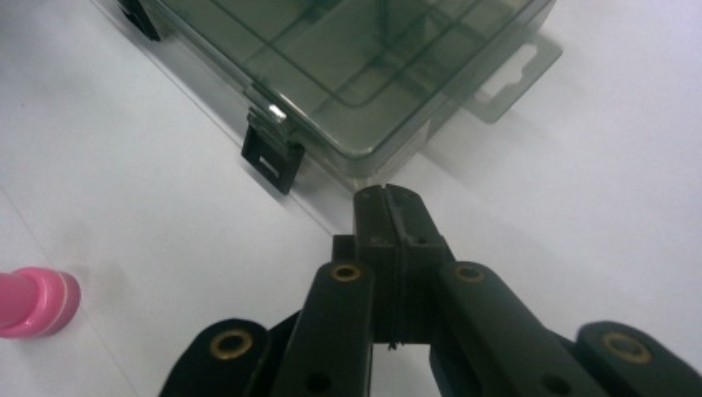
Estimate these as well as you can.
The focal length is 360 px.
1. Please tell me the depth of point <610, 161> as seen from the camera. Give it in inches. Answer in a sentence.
Relative to the camera, point <610, 161> sits at a depth of 5.8 inches.
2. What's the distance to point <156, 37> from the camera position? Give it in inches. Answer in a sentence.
The range from the camera to point <156, 37> is 7.3 inches.
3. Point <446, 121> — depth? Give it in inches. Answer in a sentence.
Point <446, 121> has a depth from the camera of 6.3 inches.
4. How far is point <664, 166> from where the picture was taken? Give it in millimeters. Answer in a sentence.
Point <664, 166> sits 145 millimeters from the camera.
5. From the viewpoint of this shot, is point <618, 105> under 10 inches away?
yes
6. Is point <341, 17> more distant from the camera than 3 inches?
yes
